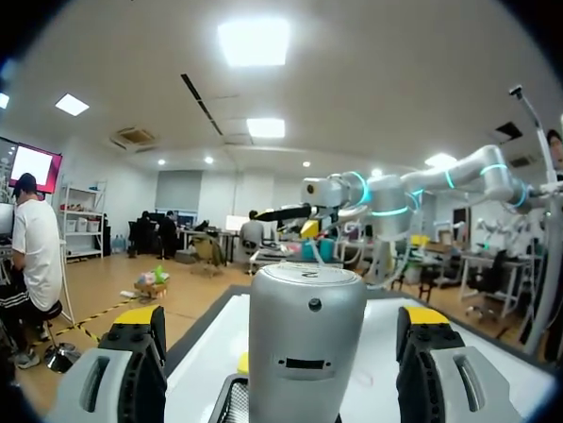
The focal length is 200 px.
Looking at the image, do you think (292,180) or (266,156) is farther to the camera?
(292,180)

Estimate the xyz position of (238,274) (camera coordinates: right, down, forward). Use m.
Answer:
(-0.853, 1.221, 3.713)

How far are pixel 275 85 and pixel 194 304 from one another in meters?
2.770

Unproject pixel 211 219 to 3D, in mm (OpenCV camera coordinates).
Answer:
(-1804, 194, 4953)

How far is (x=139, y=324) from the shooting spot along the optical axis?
0.061m

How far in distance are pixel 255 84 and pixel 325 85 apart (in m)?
0.834

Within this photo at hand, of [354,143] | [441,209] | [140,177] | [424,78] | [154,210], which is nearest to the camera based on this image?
[424,78]

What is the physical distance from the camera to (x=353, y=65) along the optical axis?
155.3cm

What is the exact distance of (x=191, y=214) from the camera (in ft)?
16.232

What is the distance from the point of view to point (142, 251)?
423.7 centimetres

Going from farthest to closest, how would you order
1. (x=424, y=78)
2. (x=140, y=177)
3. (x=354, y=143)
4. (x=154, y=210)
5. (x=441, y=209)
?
(x=154, y=210) > (x=140, y=177) > (x=441, y=209) > (x=354, y=143) > (x=424, y=78)

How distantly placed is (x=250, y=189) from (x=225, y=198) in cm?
68.2

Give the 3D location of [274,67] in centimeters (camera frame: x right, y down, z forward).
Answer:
(-7.5, -155.1, 174.0)

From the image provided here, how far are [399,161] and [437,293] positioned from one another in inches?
111.47

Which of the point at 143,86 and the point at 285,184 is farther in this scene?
the point at 285,184

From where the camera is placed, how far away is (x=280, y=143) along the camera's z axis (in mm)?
3750

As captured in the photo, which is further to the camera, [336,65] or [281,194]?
[281,194]

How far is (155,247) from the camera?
14.168 ft

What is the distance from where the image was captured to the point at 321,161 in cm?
436.8

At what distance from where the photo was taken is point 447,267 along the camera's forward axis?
320.4cm

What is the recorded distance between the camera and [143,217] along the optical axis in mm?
4417

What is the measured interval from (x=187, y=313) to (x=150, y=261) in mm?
2719

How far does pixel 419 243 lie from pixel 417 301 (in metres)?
4.352
